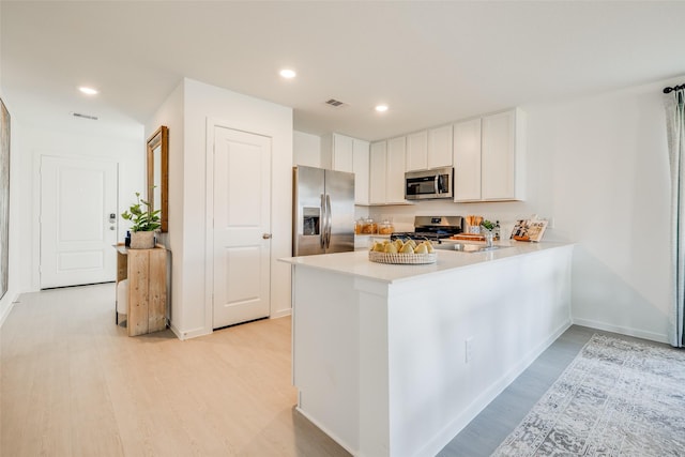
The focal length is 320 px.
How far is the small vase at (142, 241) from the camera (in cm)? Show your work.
Edge pixels: (130, 240), (154, 240)
Physical span ≈ 24.0 cm
Apparent span = 154 − 130 = 24 px
Distance = focal length × physical span / apparent span = 320 × 24.0 / 24 = 320.0 cm
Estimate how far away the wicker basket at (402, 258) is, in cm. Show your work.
Edge pixels: (368, 257), (436, 259)
Physical span ≈ 34.7 cm
Apparent span = √((436 − 368)² + (259 − 257)²) = 68 px
Distance = focal length × physical span / apparent span = 320 × 34.7 / 68 = 163.3 cm
